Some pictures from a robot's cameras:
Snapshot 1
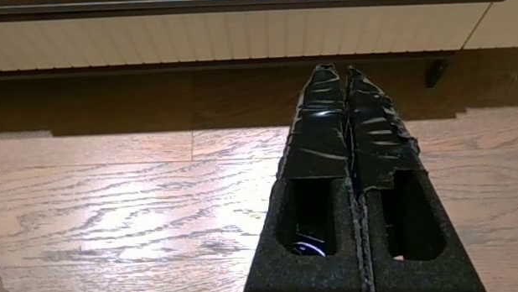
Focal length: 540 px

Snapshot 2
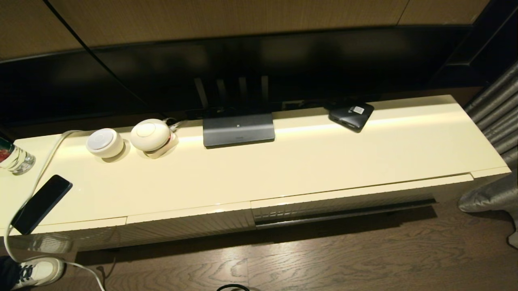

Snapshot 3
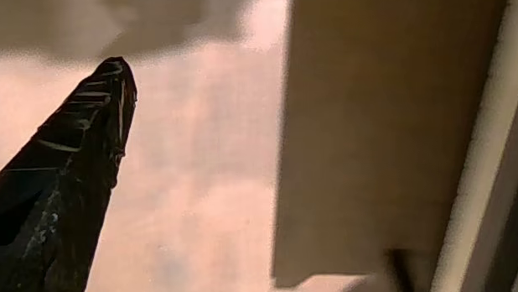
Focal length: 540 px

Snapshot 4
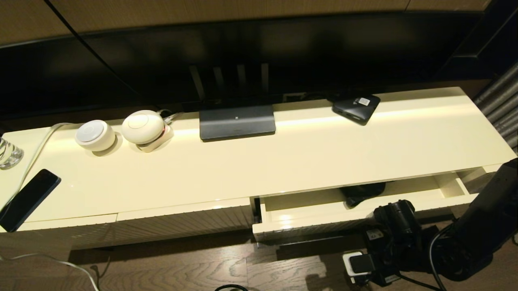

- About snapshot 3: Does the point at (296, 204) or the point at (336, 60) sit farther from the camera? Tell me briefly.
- The point at (296, 204) sits farther back.
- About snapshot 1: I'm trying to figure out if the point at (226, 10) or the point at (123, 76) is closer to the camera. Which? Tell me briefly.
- The point at (226, 10), I think.
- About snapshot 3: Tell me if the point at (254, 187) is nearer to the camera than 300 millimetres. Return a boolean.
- false
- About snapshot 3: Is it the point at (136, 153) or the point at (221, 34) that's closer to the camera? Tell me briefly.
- It's the point at (221, 34).
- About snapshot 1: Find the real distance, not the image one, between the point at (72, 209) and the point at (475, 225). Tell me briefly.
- approx 522 millimetres
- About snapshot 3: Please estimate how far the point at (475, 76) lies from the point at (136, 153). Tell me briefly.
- I'd say 284 millimetres.
